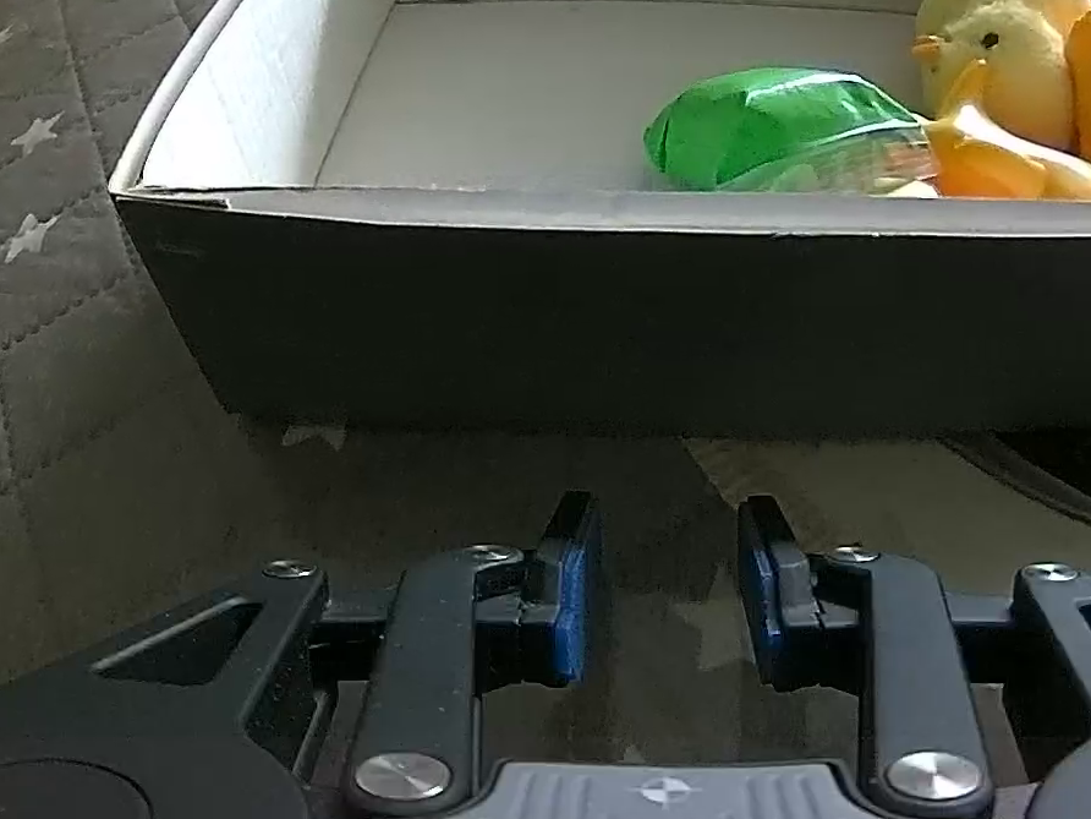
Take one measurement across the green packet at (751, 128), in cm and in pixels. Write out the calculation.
Real size ≈ 7.0 cm
Edges: (644, 136), (916, 117)
Size in the image = sqrt((916 - 644)^2 + (136 - 117)^2) = 273 px
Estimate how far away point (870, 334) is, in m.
0.17
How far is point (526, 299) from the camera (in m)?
0.16
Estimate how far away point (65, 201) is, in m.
0.26
